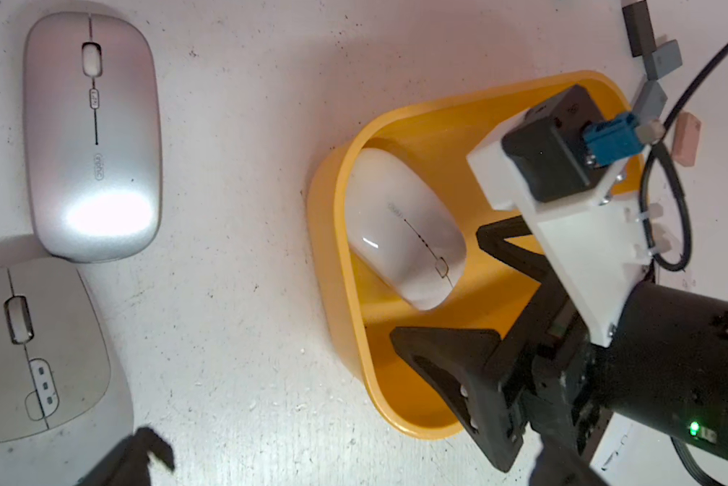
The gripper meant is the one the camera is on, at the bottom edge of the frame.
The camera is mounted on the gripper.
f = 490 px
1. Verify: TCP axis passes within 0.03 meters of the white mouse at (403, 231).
no
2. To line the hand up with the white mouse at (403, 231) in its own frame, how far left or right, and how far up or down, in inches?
1.5 inches right, then 2.4 inches down
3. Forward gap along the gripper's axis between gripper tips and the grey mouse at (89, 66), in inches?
6.4 inches
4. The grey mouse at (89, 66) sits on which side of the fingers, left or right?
left
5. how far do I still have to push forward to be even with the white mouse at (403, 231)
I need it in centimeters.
18.5 centimeters
